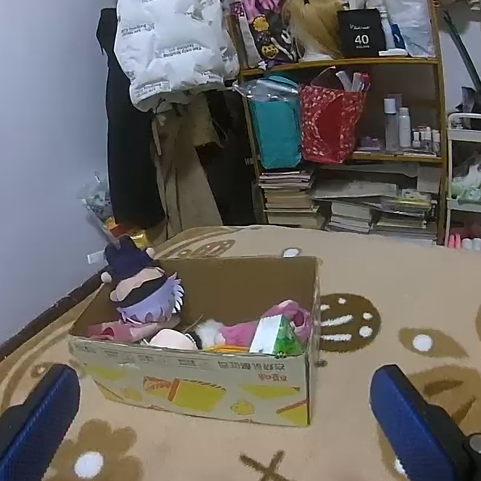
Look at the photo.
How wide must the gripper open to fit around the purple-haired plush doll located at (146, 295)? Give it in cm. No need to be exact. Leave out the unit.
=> 7
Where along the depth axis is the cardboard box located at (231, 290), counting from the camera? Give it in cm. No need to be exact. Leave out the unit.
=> 43
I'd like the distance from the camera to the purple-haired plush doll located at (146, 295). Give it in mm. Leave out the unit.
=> 416
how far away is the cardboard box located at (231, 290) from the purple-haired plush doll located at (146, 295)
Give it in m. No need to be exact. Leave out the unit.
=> 0.10
